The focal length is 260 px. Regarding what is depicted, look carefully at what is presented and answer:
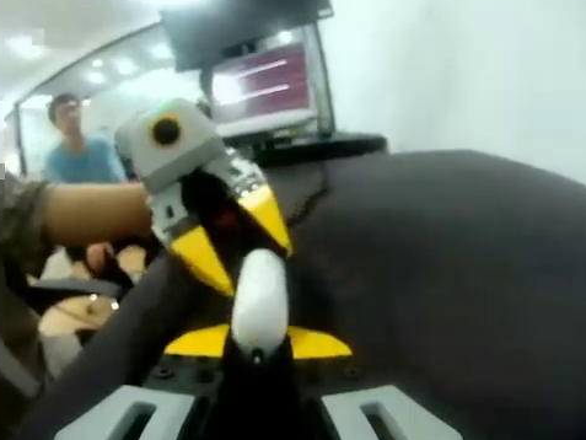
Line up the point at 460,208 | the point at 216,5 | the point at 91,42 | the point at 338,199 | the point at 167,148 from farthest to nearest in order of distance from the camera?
the point at 91,42 > the point at 216,5 > the point at 338,199 > the point at 460,208 > the point at 167,148

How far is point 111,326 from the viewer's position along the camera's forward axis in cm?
13.5

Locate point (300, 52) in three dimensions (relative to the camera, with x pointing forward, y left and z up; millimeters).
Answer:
(630, -35, 474)

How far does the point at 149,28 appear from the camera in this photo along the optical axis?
6.739 feet

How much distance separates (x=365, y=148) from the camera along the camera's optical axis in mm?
1300

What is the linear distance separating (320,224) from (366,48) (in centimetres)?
137.0

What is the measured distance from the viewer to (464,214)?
0.782 feet

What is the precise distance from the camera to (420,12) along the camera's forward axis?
609 millimetres

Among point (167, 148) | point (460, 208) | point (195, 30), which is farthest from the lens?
point (195, 30)

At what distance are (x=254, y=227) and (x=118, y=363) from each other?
0.381 ft

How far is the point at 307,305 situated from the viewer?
15.1 centimetres

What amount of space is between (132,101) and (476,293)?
338.4 centimetres

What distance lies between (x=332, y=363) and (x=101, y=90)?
12.017ft

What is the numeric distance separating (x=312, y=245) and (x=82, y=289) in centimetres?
50.4

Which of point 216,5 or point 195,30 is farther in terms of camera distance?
point 195,30

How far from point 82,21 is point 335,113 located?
10.244 ft

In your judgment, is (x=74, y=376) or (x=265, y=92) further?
(x=265, y=92)

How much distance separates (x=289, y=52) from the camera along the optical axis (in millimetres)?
647

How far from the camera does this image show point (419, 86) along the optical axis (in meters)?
0.837

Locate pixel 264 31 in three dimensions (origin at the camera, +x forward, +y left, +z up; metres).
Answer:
(0.589, 0.062, 0.529)

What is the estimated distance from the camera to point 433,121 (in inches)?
32.39

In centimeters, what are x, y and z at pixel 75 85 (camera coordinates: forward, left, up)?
(218.5, 281.6, 179.1)

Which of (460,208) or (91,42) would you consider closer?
(460,208)
